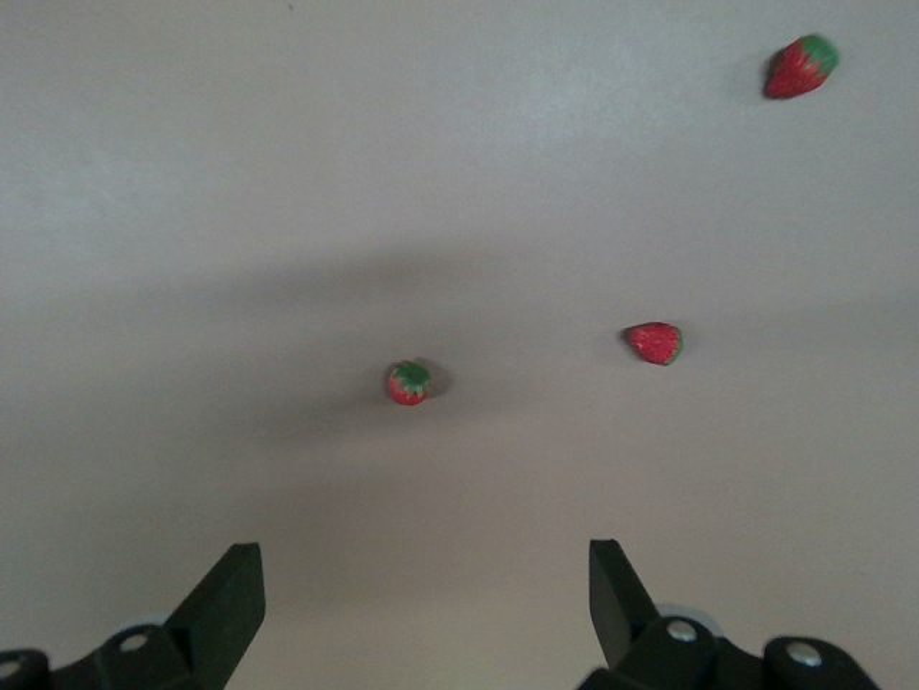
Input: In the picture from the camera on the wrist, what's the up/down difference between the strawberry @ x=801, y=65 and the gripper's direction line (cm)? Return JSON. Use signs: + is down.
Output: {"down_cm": -21.0}
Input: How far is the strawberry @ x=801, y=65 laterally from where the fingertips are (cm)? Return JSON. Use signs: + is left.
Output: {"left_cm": -21.9}
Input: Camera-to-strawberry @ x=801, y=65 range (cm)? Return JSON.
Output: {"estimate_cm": 33.4}
